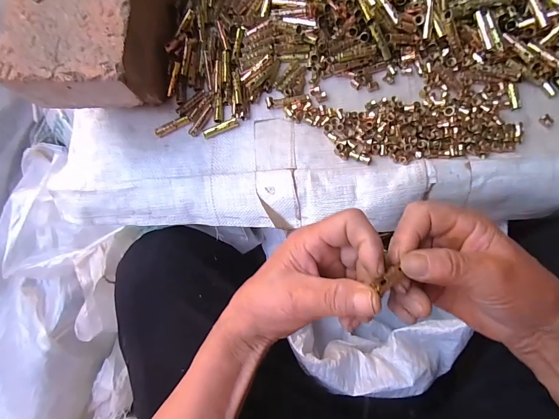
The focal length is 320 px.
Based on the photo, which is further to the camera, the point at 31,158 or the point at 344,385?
the point at 31,158

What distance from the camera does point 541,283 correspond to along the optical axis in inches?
7.95

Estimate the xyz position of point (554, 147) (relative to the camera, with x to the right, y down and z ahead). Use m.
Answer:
(0.266, -0.060, 0.309)

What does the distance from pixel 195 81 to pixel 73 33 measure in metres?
0.12

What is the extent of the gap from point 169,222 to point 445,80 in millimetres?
330

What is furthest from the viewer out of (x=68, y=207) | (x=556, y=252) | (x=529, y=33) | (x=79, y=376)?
(x=556, y=252)

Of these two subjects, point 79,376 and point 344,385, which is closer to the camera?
point 344,385

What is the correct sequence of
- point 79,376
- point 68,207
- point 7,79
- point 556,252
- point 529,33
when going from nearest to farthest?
point 7,79 → point 529,33 → point 68,207 → point 79,376 → point 556,252

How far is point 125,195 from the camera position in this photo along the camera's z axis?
352 millimetres

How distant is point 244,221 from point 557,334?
0.884 ft

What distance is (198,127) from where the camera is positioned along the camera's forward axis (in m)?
0.36

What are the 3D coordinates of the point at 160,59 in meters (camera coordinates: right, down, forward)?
(-0.128, -0.162, 0.352)

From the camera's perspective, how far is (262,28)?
362 millimetres

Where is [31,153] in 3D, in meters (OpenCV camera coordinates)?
(-0.435, -0.098, 0.577)

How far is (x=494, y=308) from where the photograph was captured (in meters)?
0.21

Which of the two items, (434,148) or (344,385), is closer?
(434,148)

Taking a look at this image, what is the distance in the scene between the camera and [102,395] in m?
0.52

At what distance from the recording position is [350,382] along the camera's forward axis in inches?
14.35

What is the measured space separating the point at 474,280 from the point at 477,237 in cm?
3.0

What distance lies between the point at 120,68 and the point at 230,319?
0.23 meters

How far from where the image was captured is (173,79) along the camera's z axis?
1.186 feet

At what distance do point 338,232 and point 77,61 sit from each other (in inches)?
10.09

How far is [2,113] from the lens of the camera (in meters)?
0.59
